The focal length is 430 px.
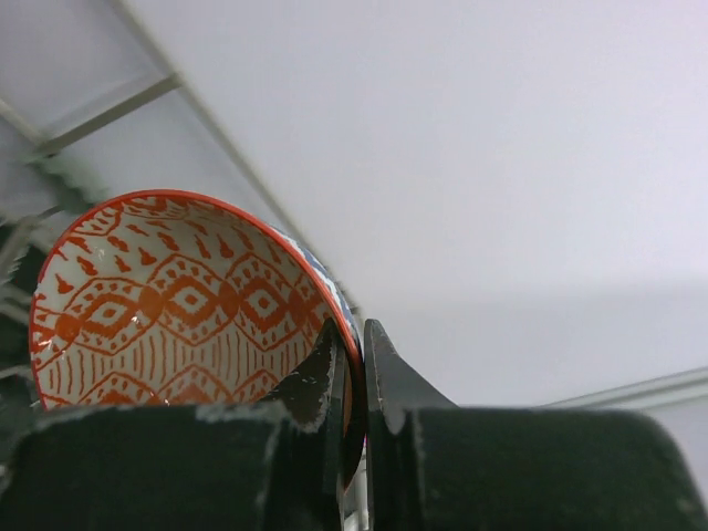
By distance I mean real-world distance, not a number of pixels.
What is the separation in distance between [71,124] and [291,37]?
0.123 metres

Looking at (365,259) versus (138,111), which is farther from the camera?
(365,259)

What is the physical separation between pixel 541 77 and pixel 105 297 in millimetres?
227

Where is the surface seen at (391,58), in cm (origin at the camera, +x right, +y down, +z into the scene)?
(1.6, -10.2, 20.6)

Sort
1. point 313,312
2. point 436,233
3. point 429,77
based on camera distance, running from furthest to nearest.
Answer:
point 436,233 → point 429,77 → point 313,312

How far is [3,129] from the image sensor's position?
0.218m

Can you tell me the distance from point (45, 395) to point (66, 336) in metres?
0.021

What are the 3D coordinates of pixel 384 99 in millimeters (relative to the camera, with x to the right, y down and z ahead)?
(13, -88, 223)

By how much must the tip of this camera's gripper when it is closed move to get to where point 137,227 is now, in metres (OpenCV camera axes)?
(-0.077, -0.035, 0.005)

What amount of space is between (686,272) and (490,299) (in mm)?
171

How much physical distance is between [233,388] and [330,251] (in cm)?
15.3

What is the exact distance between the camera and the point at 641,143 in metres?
0.258

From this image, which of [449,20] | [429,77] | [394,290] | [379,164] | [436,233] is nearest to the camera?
[449,20]

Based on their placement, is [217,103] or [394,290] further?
[394,290]

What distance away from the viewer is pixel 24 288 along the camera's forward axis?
259 millimetres

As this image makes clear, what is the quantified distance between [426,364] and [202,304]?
0.340 metres

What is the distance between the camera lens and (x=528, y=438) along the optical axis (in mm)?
32

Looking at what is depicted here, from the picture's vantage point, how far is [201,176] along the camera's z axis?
25.1 cm

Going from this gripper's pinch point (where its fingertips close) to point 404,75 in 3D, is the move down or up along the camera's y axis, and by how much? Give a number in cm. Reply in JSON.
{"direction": "up", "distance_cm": 11.6}

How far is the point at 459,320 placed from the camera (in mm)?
406

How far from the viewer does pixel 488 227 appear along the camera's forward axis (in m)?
0.307

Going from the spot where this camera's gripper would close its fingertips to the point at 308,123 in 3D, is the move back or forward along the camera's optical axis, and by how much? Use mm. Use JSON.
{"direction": "forward", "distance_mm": 81}

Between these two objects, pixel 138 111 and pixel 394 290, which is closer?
pixel 138 111

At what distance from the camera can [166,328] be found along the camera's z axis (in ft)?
0.577

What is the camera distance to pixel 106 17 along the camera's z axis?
0.181 metres

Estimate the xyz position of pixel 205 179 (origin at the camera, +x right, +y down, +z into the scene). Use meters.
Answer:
(-0.090, -0.053, 0.253)

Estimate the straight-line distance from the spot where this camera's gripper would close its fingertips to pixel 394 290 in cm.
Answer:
21.2
